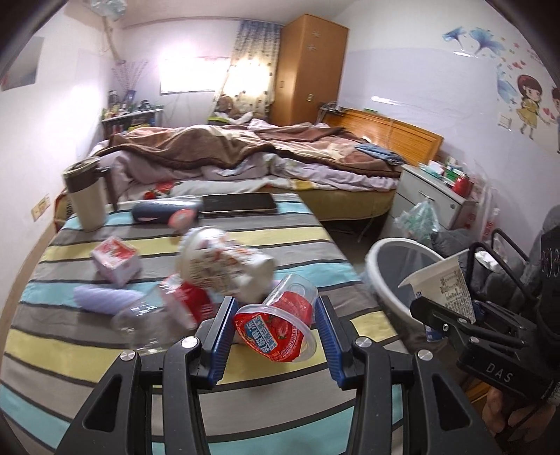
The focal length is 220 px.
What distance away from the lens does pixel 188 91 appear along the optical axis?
2.046 meters

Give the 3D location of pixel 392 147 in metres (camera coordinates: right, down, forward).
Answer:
(0.877, -0.749, 1.343)

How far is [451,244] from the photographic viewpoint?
1.855ft

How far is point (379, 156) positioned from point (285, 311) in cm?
126.2

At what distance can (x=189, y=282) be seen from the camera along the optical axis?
0.193 m

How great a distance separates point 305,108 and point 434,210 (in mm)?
1808

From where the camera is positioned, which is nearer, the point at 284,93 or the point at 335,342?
the point at 335,342

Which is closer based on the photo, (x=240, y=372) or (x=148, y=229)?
(x=240, y=372)

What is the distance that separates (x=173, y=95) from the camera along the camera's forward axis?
201.1 centimetres

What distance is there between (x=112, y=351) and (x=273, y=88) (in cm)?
301.9

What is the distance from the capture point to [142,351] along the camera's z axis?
17.4 cm

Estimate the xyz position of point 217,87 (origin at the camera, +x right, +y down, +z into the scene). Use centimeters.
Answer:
(-77.1, -202.4, 212.5)

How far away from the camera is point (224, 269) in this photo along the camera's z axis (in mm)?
179

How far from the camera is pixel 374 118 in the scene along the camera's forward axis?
1468 mm

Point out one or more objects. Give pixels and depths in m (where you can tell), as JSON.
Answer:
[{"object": "tipped paper cup", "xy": [224, 268], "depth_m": 0.179}, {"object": "small carton", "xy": [116, 263], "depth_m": 0.228}, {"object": "clear bottle", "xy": [154, 319]}]

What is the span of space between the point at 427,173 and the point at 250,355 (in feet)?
3.970

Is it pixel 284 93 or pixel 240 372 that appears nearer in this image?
pixel 240 372

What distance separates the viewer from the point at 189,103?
2161mm
